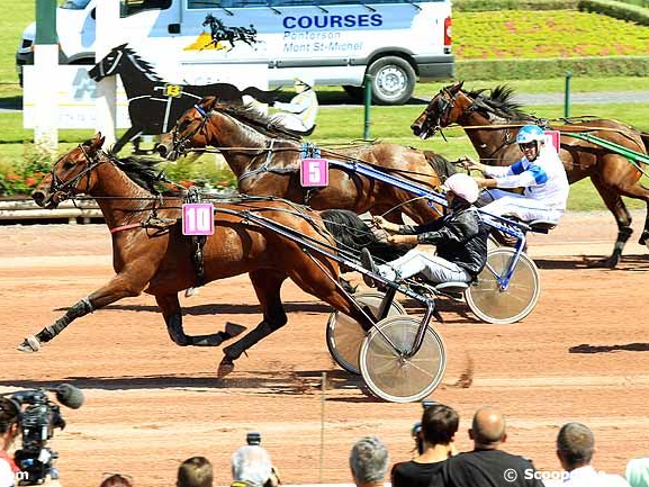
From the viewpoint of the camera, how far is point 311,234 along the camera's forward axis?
19.2m

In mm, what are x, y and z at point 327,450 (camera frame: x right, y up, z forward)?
(21, -1290, 16547)

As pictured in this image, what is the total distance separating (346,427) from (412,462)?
588 cm

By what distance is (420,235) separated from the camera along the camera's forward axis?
19380 millimetres

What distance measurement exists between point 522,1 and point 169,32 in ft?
77.4

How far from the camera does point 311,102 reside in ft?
122

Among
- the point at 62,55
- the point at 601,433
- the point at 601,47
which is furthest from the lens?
the point at 601,47

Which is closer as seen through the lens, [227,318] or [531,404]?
[531,404]

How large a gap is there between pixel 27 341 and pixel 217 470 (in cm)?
368

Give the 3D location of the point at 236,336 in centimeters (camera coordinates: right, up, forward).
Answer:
(-70, -74, 2117)

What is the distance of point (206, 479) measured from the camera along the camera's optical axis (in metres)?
10.2

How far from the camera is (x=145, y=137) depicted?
118ft

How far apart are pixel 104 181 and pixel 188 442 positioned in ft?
12.2

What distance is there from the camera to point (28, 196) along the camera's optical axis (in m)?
32.1

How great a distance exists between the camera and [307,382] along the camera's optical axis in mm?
19875

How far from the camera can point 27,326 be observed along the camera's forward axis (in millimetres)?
23313

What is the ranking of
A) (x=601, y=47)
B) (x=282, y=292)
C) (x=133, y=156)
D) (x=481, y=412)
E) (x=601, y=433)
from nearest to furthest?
(x=481, y=412) → (x=601, y=433) → (x=133, y=156) → (x=282, y=292) → (x=601, y=47)

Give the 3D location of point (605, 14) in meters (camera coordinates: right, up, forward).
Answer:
(7.02, 5.72, 66.29)

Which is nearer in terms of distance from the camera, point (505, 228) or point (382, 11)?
point (505, 228)

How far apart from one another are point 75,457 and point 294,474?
1.45 m

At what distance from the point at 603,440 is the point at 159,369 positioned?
4.91 m

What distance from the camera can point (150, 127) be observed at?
1386 inches

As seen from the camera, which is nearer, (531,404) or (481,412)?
(481,412)
